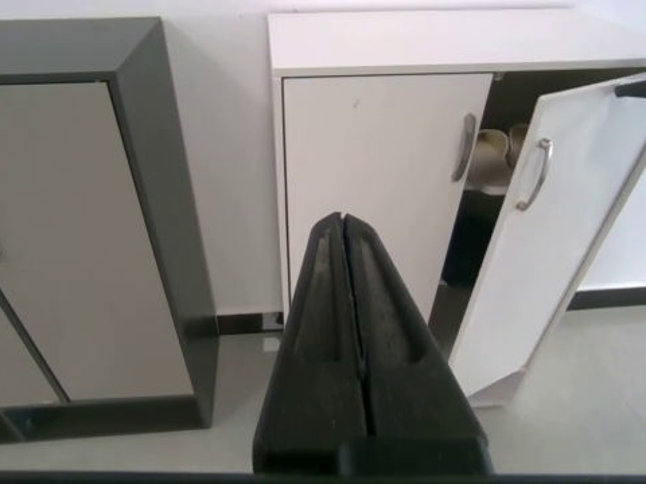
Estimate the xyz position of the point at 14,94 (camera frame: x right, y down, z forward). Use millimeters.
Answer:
(-346, -165, 477)

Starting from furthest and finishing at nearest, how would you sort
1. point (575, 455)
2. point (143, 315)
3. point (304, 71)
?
point (575, 455) > point (143, 315) > point (304, 71)

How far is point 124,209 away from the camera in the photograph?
585mm

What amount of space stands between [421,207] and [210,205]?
474mm

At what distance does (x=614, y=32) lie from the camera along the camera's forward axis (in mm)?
661

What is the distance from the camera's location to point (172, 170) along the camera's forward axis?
0.73m

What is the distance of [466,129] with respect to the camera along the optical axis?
57.6 cm

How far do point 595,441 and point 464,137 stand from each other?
2.746 ft

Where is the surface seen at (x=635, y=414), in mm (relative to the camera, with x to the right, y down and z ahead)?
(739, 410, 1054)

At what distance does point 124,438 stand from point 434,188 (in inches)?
33.33

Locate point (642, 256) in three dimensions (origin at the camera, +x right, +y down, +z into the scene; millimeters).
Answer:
(893, 40, 1254)

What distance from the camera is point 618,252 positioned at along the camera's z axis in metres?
1.23

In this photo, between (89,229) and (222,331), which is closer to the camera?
(89,229)

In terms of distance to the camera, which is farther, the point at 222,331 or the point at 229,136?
the point at 222,331

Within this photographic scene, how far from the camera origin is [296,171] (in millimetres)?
581

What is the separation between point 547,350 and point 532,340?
1.186 ft

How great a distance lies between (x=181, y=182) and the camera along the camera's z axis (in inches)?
31.11

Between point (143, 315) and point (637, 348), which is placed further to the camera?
point (637, 348)

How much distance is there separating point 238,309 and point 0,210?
2.120ft

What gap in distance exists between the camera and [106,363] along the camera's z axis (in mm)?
781

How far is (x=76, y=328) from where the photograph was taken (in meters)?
0.72

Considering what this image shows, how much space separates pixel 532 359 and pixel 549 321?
121mm

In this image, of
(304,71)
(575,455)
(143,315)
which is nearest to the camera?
(304,71)
